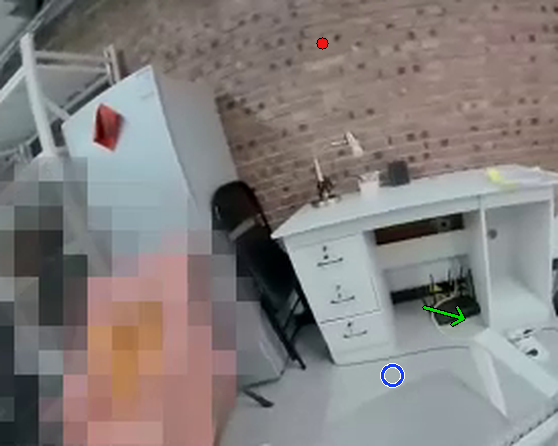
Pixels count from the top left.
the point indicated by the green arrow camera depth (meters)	1.34
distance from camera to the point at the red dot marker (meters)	1.61
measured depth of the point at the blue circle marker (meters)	1.22
